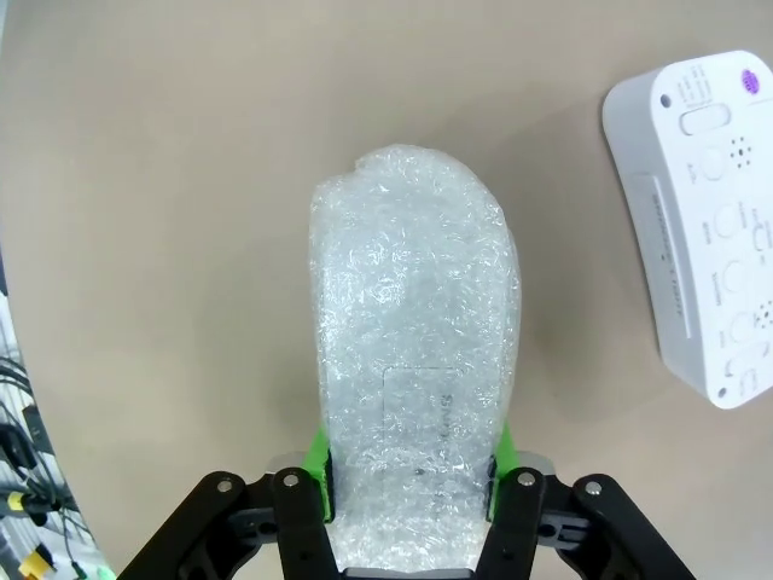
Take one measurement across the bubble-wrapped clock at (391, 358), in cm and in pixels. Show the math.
Physical size: about 5.1 cm
Endpoints: (317, 364), (516, 350)
Size in the image = sqrt((516 - 317)^2 + (364 - 350)^2) = 199 px
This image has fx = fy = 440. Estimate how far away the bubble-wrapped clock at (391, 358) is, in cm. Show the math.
Distance = focal length * physical size / size in the image = 440 * 5.1 / 199 = 11.3 cm
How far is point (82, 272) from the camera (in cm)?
19.6
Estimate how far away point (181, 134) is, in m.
0.173
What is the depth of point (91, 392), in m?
0.216
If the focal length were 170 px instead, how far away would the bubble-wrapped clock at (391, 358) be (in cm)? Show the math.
Distance = focal length * physical size / size in the image = 170 * 5.1 / 199 = 4.4 cm
